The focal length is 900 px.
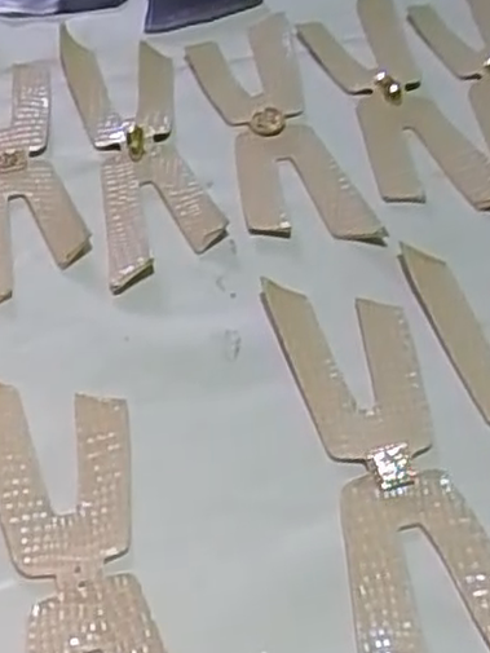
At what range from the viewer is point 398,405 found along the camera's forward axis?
18.99 inches

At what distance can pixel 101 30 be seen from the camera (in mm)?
670

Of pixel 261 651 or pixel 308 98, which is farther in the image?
pixel 308 98

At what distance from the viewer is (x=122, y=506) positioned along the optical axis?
0.45 meters

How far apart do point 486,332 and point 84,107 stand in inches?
12.21

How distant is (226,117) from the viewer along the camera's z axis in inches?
24.23

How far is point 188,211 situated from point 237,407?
0.14 metres

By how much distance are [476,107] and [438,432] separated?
25.4cm

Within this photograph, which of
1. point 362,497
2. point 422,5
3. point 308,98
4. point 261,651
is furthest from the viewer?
point 422,5

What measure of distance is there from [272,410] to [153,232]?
14.4 cm

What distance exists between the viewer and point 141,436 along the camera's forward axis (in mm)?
475

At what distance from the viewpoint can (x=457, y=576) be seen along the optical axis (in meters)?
0.43

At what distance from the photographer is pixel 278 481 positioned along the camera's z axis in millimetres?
457

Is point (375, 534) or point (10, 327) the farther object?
point (10, 327)

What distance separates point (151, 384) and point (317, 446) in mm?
95

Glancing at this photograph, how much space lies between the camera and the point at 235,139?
0.61m

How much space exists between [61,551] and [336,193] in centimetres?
27.2

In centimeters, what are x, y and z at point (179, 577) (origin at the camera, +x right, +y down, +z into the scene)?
(-3.1, 11.7, 42.8)

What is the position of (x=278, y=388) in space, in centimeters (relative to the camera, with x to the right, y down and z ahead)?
(1.8, 3.3, 48.9)

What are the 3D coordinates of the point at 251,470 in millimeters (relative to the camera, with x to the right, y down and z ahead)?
(3, 72, 461)

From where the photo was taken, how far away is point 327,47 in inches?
25.58

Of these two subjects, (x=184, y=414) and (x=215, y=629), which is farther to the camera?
(x=184, y=414)

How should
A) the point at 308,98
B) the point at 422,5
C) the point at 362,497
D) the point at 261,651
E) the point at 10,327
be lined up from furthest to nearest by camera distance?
the point at 422,5
the point at 308,98
the point at 10,327
the point at 362,497
the point at 261,651
